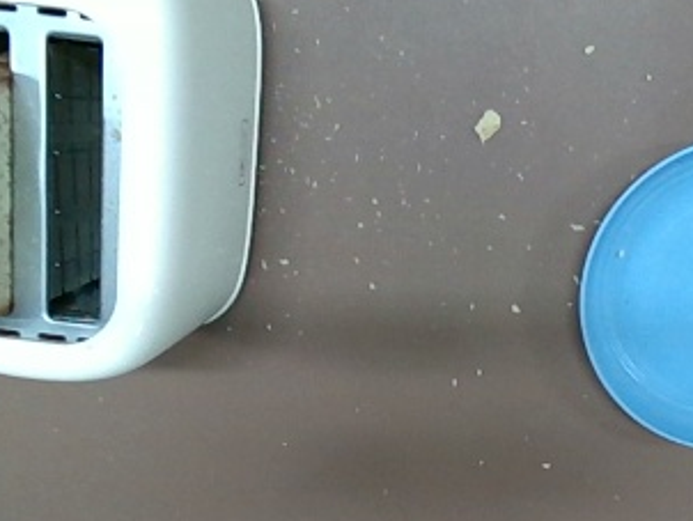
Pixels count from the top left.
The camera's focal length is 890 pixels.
- What's the camera's distance to pixel (x=5, y=33) (centimeters)? No need to be exact.
= 43
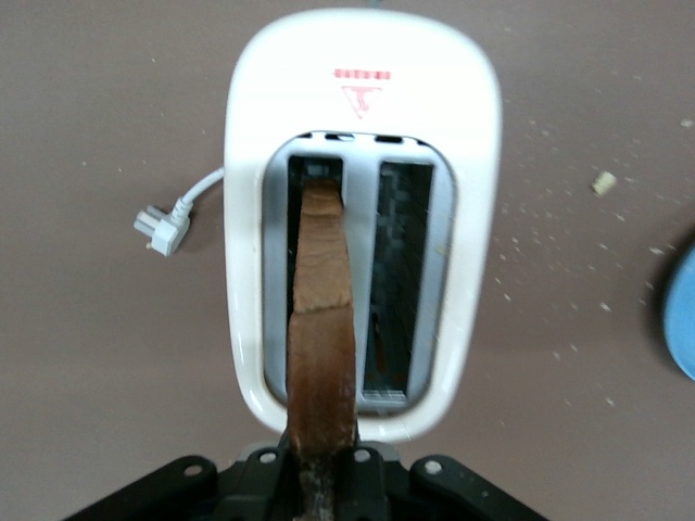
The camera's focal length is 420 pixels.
- What's the camera's distance to pixel (x=169, y=195) (centimeters)? No need to be exact.
= 35
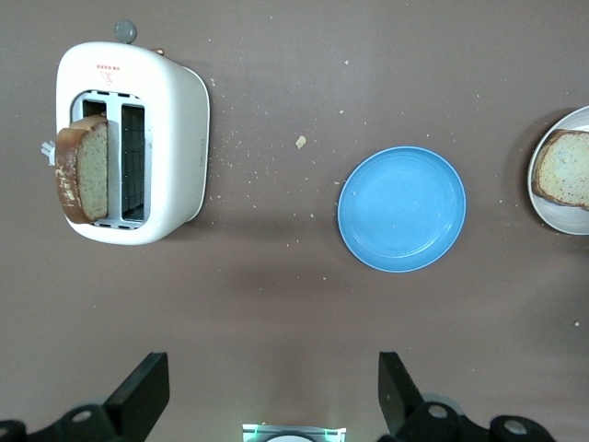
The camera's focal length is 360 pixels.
- What's the camera's distance to pixel (x=59, y=163) (centimeters)? No need to be exact.
= 33
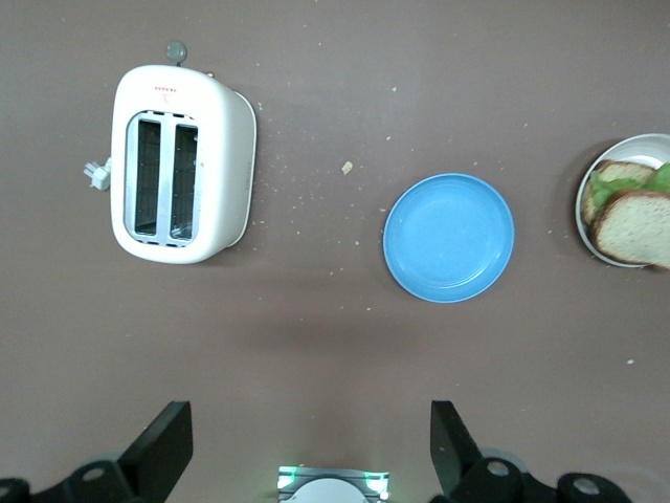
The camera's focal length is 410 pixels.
- What's the camera's distance to pixel (x=608, y=90) (centimeters)? No need to be exact.
= 59
